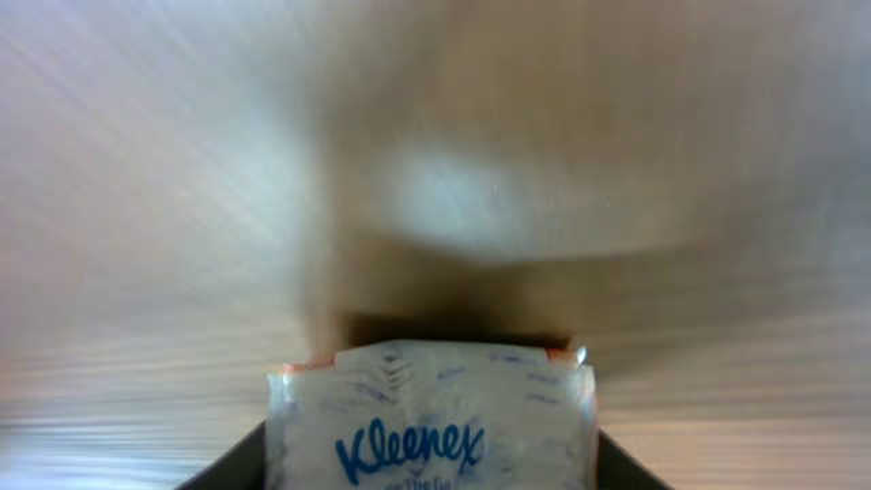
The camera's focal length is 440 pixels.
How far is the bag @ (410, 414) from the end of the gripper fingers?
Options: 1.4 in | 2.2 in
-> 1.4 in
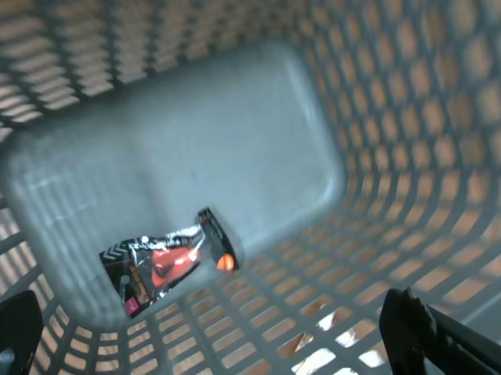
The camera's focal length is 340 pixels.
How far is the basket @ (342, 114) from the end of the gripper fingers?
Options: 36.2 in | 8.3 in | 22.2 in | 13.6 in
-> 13.6 in
